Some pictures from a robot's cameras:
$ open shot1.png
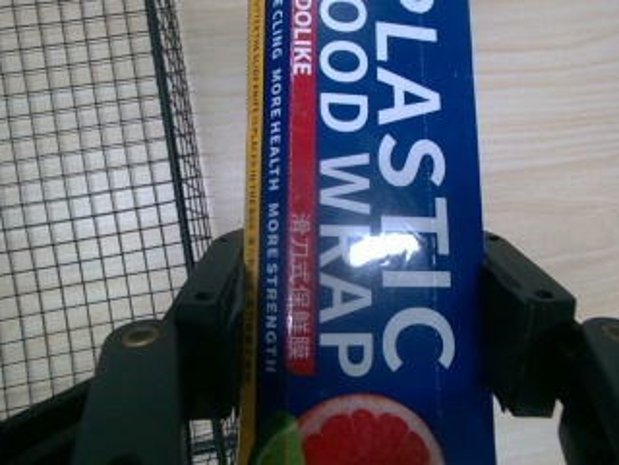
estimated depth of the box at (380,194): 82 mm
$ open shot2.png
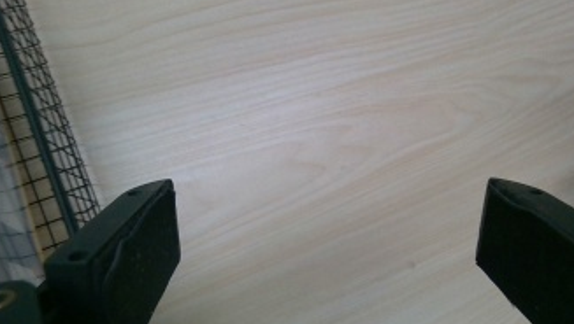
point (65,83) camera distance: 233 mm
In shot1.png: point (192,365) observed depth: 72 mm
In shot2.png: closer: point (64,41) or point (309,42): point (64,41)
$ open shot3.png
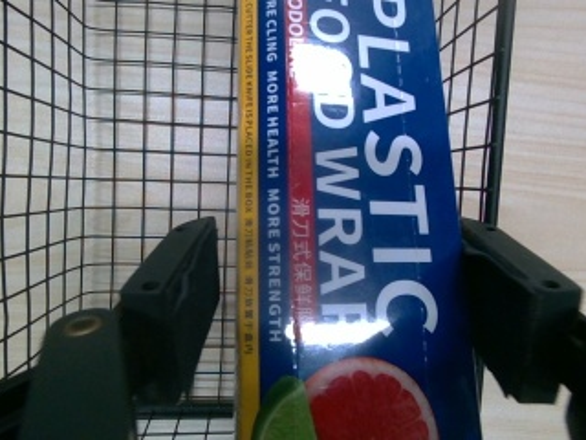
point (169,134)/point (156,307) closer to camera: point (156,307)
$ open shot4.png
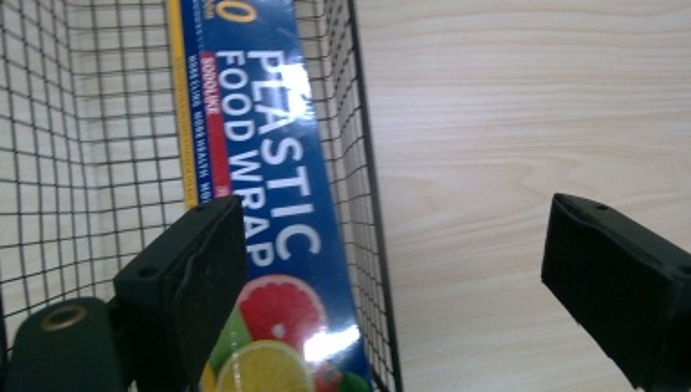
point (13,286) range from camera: 216 mm
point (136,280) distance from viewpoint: 63 mm
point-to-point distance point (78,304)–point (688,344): 100 mm
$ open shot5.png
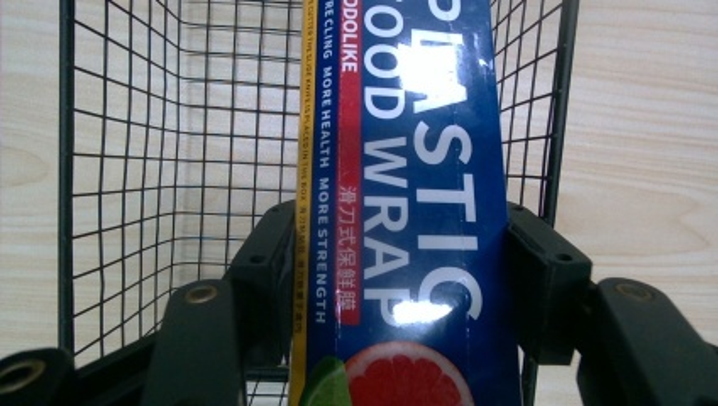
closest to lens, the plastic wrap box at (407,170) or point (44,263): the plastic wrap box at (407,170)
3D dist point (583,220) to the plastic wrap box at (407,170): 159 mm
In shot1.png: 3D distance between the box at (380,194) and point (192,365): 46 mm
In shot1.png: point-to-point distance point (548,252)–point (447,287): 228 mm
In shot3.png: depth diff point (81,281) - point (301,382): 116 mm
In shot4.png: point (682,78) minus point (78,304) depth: 224 mm
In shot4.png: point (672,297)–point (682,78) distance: 325 mm
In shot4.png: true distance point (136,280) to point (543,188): 266 mm
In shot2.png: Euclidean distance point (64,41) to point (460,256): 306 mm
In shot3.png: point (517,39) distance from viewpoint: 189 mm
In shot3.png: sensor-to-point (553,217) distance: 199 mm
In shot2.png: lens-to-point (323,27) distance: 283 mm
